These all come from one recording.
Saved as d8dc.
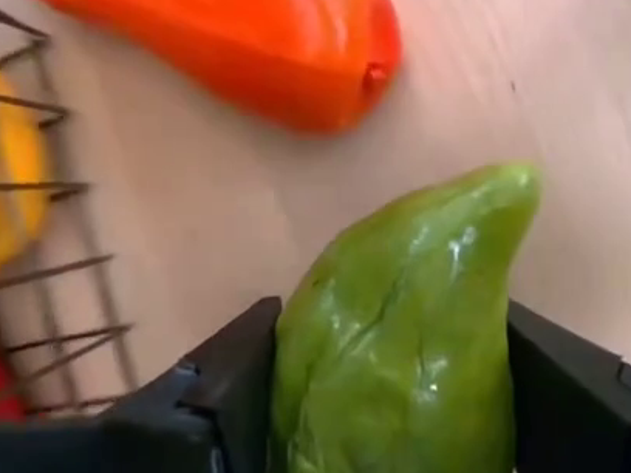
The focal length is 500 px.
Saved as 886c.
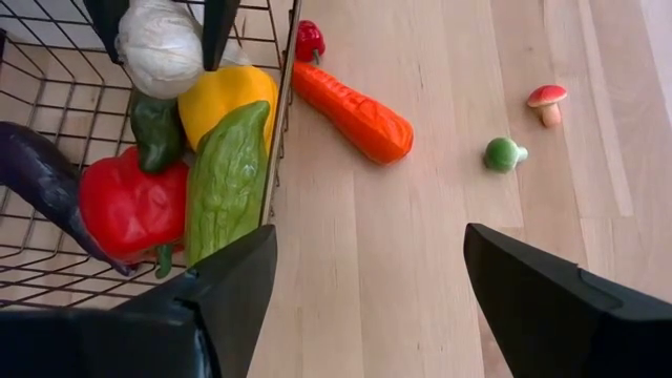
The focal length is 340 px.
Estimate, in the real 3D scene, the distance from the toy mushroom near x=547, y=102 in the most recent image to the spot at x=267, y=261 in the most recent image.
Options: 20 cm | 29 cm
29 cm
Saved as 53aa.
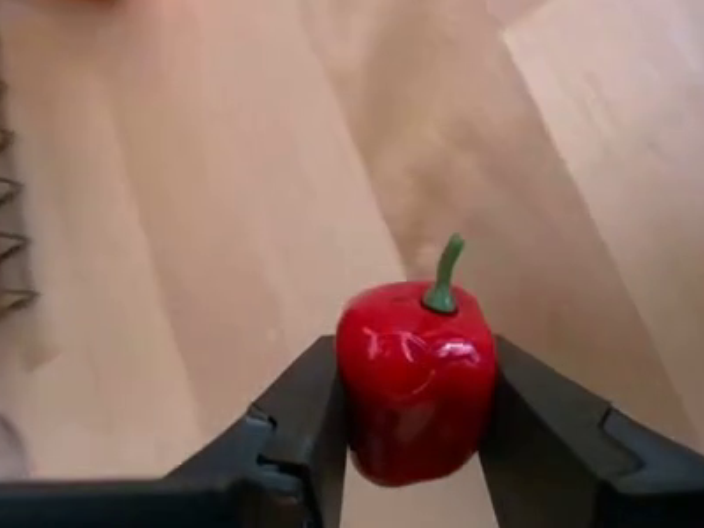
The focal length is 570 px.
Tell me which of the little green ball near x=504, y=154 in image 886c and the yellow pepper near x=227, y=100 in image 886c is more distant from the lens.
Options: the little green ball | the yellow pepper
the little green ball
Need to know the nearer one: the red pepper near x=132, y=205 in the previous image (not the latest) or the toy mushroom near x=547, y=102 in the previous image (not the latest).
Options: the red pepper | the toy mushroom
the red pepper
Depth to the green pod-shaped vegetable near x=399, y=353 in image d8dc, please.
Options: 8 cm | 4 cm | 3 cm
8 cm
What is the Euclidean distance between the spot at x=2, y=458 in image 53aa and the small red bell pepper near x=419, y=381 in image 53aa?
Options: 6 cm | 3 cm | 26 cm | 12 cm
26 cm
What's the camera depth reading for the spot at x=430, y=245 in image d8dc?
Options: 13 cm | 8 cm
8 cm
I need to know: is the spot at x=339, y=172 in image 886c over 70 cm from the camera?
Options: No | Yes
No
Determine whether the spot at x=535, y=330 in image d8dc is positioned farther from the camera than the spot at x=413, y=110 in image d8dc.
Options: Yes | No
No
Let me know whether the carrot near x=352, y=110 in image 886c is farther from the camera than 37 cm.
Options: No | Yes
No
